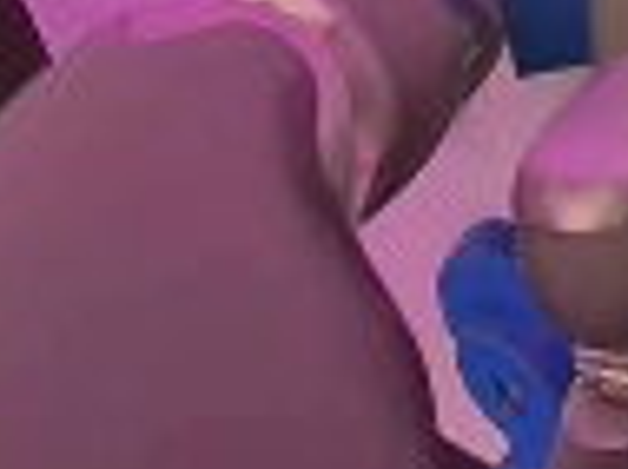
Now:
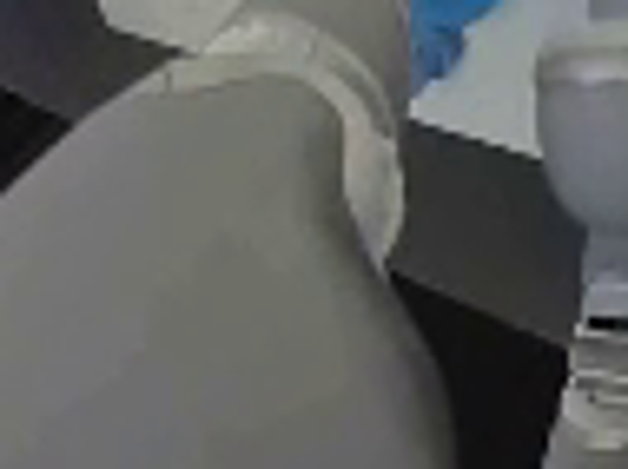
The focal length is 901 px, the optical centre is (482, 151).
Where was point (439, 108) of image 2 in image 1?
out of view
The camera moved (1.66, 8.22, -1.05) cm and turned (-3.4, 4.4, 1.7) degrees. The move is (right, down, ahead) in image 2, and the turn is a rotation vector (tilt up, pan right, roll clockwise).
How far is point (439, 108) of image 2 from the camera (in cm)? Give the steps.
In image 1: out of view, so can't triangulate
Estimated depth ≈ 29.8 cm
